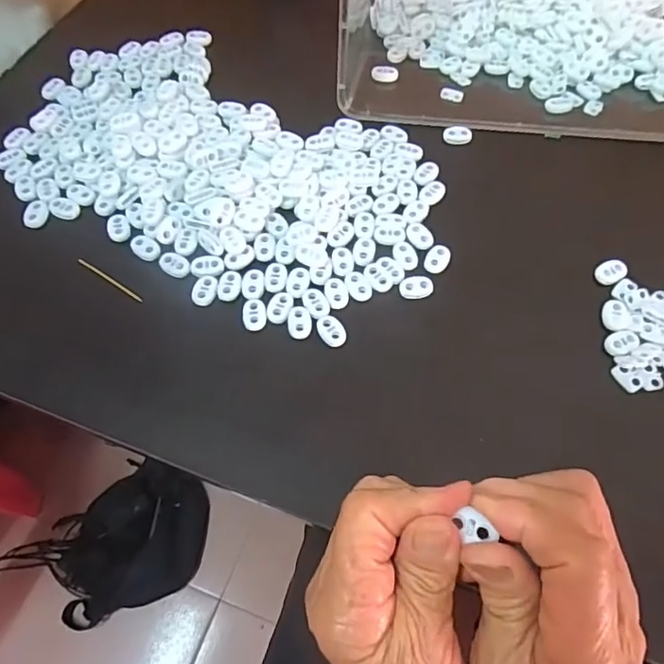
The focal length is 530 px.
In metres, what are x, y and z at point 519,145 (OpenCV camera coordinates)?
(0.150, -0.149, 0.423)

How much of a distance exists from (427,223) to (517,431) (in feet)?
0.52

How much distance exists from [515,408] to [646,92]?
319mm

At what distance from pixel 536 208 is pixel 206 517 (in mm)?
835

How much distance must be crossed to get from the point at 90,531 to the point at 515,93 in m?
0.97

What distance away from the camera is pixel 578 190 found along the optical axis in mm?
403

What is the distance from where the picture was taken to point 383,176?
15.86 inches

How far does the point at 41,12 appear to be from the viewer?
2.566 ft

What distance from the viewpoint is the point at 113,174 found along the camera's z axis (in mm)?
395

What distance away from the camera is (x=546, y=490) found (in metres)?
0.21

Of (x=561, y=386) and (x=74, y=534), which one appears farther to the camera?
(x=74, y=534)

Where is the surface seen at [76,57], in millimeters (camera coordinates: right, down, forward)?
(-224, -240, 464)

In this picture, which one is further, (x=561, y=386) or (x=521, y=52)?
(x=521, y=52)

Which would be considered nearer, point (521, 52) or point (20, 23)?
point (521, 52)

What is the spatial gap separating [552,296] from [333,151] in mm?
194

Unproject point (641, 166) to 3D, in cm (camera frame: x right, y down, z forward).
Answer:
(24.4, -13.1, 41.8)

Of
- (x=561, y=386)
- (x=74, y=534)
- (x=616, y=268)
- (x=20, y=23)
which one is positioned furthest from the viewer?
(x=74, y=534)

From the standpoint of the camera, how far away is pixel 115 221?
0.38 m

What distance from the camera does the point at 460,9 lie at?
1.573ft

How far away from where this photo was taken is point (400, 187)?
40.0 centimetres

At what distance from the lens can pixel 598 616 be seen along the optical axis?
175mm

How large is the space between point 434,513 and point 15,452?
0.99 m

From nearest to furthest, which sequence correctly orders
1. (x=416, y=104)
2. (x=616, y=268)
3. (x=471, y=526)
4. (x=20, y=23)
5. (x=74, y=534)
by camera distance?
(x=471, y=526)
(x=616, y=268)
(x=416, y=104)
(x=20, y=23)
(x=74, y=534)
